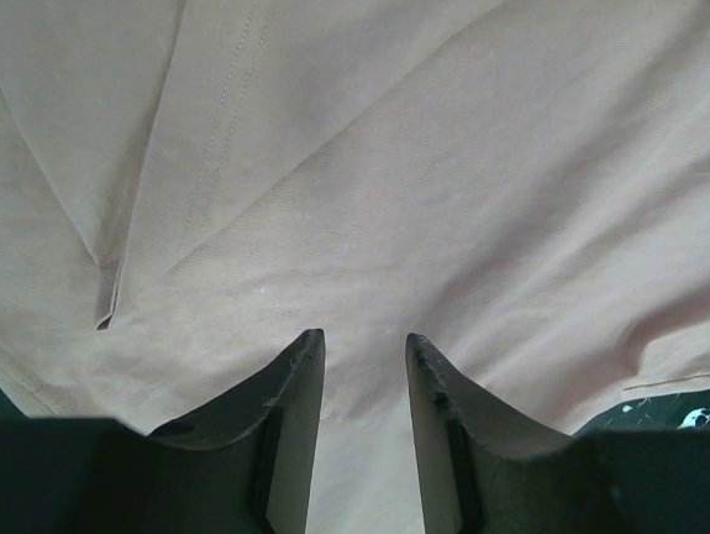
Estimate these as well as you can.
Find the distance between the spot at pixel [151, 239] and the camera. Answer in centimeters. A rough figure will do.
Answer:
20 cm
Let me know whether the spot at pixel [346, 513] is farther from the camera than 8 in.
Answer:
Yes
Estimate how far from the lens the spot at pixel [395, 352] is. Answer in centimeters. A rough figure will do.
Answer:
24 cm
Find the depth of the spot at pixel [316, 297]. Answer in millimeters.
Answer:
219 mm
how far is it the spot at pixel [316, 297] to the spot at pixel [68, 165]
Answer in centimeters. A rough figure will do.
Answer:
11 cm
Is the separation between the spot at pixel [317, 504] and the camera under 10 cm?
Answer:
No
